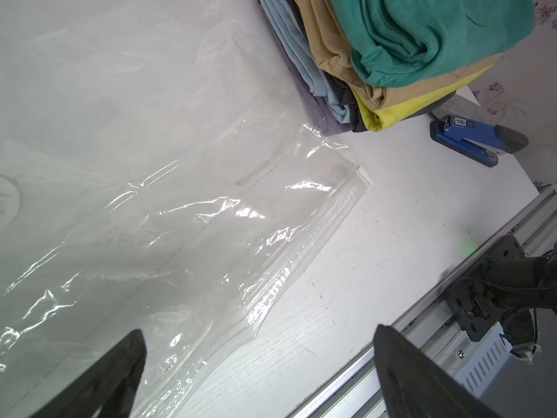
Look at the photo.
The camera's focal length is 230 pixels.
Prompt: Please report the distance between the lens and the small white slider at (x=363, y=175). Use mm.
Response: 364 mm

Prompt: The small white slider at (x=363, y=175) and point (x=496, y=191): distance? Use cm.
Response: 30.1 cm

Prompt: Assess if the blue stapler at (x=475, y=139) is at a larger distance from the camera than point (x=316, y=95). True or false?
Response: true

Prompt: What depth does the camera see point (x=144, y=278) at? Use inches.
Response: 8.9 in

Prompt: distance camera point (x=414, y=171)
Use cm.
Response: 40.5 cm

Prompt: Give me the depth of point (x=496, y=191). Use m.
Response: 0.468 m

